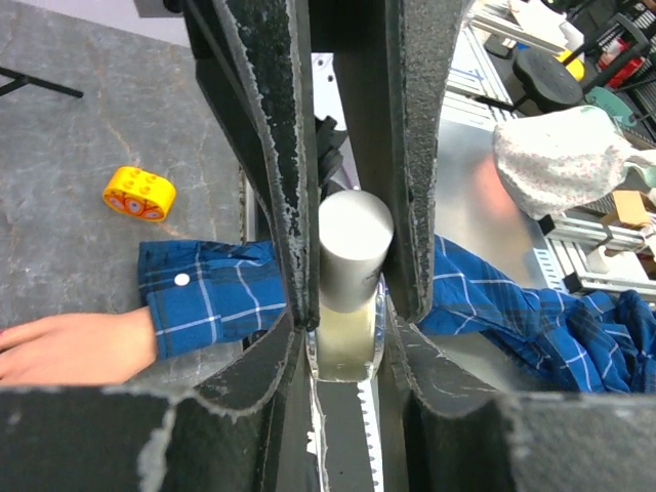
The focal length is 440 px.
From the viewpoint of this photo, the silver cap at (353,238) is 8.2 cm away.
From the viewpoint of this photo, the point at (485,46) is 117.8 cm away.
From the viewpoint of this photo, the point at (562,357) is 52.2 cm away.
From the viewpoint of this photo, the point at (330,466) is 40.7 cm away.
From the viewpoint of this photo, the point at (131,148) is 52.9 cm away.
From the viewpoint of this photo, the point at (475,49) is 105.0 cm away.
